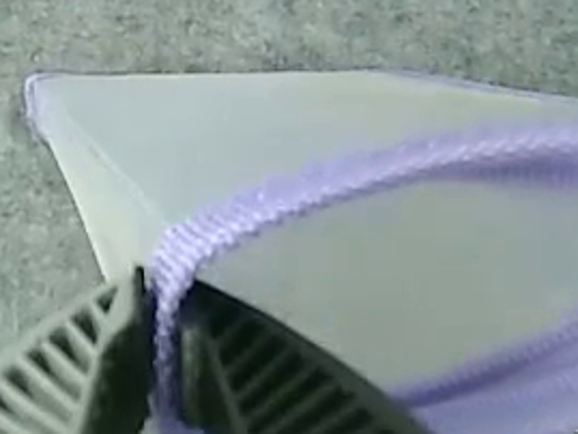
Query: what depth is point (35, 310) at
A: 11.6 in
B: 32.2 in
C: 6.9 in
D: 19.3 in
Result: A
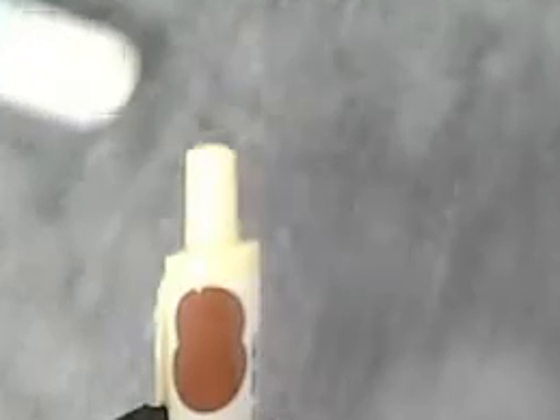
Query: what depth is the grey mat at pixel (500, 29) at
A: 21.8 in
B: 5.3 in
C: 10.7 in
D: 2.6 in
Result: B
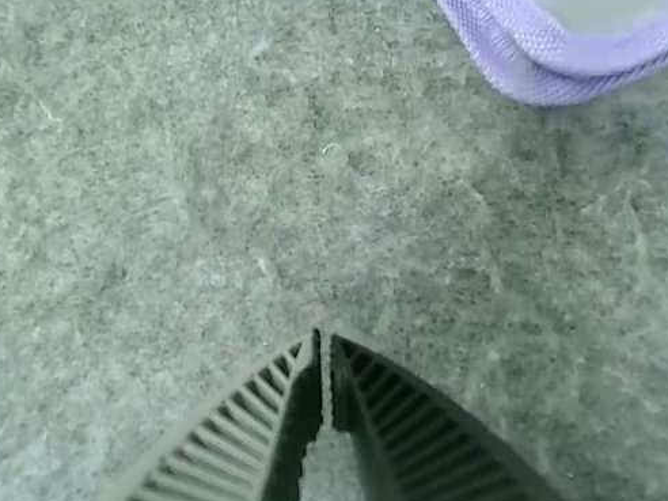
Query: what depth is point (163, 64) at
A: 7.2 in
B: 3.5 in
Result: A
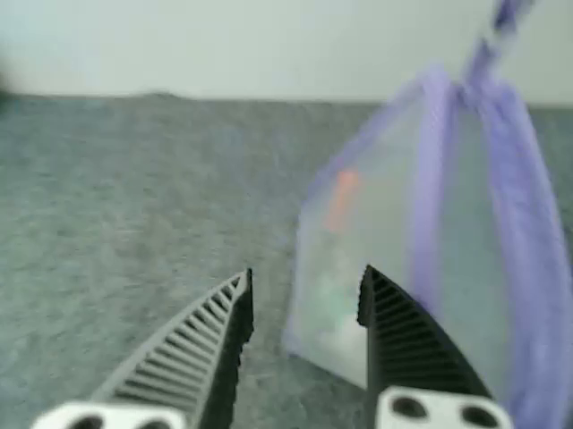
Query: what depth is point (107, 374) at
A: 11.5 in
B: 65.0 in
C: 36.5 in
D: 20.5 in
Result: A
